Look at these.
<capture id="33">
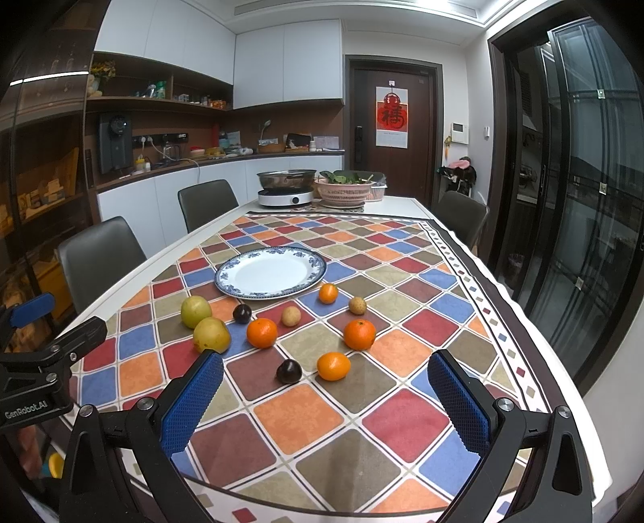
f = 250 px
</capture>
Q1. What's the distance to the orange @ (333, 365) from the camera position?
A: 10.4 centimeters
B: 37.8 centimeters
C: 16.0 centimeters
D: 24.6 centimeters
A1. D: 24.6 centimeters

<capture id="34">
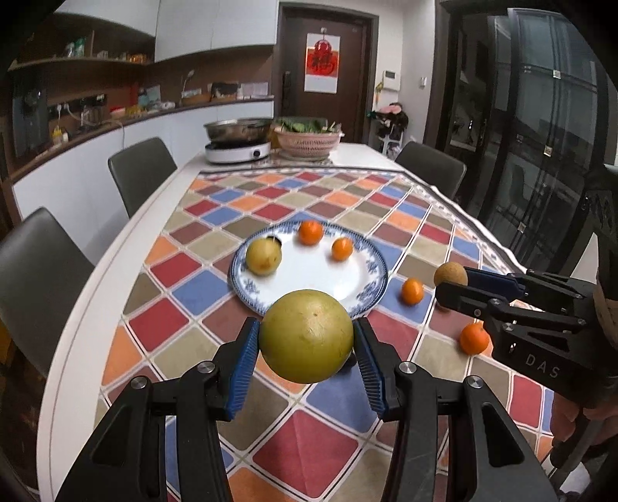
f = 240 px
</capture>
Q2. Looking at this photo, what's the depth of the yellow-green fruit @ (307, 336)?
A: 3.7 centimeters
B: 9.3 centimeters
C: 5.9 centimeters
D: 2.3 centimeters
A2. B: 9.3 centimeters

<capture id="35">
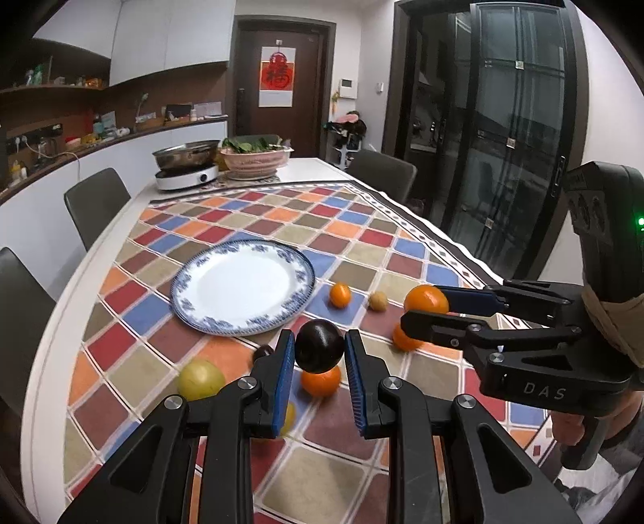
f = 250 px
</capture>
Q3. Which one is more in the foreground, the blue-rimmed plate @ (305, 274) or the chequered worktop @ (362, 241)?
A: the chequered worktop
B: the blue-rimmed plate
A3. B: the blue-rimmed plate

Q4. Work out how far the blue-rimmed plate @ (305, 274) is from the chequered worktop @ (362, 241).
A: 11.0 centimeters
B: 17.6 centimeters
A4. B: 17.6 centimeters

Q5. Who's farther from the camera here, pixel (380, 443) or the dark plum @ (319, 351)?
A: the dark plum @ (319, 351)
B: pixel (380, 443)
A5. B: pixel (380, 443)

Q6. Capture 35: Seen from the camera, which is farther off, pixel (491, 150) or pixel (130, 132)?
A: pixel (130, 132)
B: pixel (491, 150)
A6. A: pixel (130, 132)

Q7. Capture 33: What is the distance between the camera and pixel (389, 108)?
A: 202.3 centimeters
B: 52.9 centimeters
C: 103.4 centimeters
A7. A: 202.3 centimeters

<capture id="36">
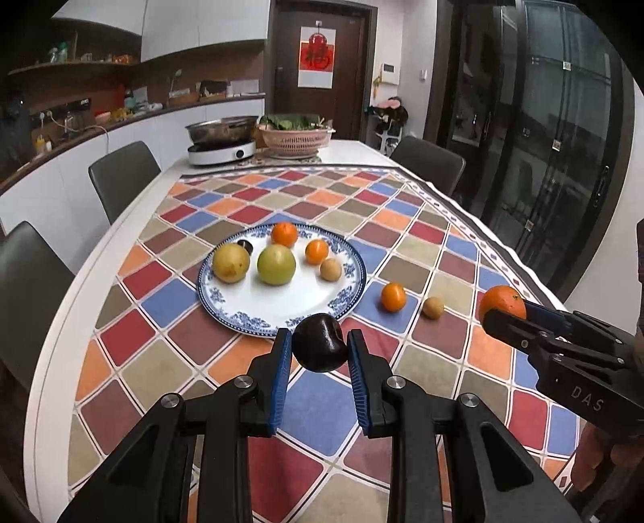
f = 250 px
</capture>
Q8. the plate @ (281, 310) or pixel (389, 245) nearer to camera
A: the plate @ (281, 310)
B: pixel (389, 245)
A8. A: the plate @ (281, 310)

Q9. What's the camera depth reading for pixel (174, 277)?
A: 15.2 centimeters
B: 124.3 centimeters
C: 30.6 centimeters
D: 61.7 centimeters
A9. C: 30.6 centimeters

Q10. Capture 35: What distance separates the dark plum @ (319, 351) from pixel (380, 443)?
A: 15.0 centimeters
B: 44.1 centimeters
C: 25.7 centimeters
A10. A: 15.0 centimeters

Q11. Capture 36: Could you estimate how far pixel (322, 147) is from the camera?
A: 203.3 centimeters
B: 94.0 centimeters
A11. B: 94.0 centimeters

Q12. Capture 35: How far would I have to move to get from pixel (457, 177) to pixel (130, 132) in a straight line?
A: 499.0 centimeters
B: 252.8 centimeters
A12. B: 252.8 centimeters

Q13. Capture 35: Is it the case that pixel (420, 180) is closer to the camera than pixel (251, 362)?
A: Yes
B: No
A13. B: No

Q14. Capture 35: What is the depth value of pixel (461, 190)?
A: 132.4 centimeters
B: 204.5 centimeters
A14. A: 132.4 centimeters

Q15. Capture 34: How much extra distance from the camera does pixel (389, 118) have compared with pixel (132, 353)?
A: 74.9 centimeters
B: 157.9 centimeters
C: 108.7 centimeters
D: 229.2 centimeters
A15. B: 157.9 centimeters

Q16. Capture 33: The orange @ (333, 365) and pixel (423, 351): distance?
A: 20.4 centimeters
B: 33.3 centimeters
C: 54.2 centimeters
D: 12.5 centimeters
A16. D: 12.5 centimeters

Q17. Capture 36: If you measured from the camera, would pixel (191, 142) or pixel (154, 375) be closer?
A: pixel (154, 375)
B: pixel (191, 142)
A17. A: pixel (154, 375)

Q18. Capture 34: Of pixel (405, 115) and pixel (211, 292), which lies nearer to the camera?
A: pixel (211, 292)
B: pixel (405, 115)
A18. A: pixel (211, 292)

